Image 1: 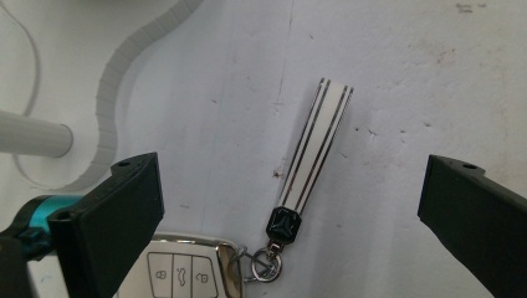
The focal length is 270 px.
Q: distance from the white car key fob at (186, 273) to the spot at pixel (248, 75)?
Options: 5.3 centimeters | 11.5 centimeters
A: 11.5 centimeters
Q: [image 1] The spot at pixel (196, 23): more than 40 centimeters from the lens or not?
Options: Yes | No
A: No
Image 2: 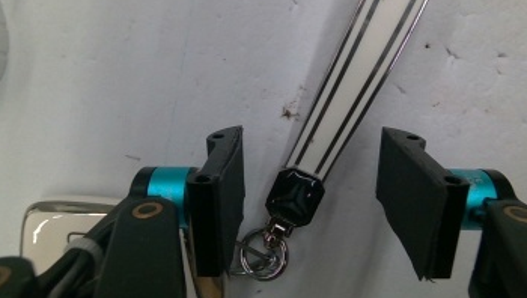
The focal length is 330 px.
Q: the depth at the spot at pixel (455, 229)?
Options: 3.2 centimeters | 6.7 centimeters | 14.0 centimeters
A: 6.7 centimeters
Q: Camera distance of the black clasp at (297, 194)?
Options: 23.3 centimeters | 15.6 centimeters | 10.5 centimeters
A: 10.5 centimeters
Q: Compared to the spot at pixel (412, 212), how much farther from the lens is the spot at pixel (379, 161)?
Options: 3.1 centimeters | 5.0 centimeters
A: 3.1 centimeters
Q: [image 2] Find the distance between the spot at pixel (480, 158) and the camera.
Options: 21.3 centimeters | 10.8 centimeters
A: 10.8 centimeters
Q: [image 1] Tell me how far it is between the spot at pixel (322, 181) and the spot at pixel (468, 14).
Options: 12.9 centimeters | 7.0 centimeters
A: 12.9 centimeters
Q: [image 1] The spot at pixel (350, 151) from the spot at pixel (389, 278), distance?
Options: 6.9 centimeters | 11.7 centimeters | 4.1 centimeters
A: 6.9 centimeters
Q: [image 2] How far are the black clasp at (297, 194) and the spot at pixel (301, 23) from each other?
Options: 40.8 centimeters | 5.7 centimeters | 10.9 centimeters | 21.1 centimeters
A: 5.7 centimeters
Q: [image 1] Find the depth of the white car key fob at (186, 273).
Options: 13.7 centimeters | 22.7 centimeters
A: 13.7 centimeters
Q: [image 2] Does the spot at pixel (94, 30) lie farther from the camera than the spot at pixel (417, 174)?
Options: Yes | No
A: Yes
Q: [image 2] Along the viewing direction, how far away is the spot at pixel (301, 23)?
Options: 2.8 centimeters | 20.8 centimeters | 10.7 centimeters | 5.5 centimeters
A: 10.7 centimeters
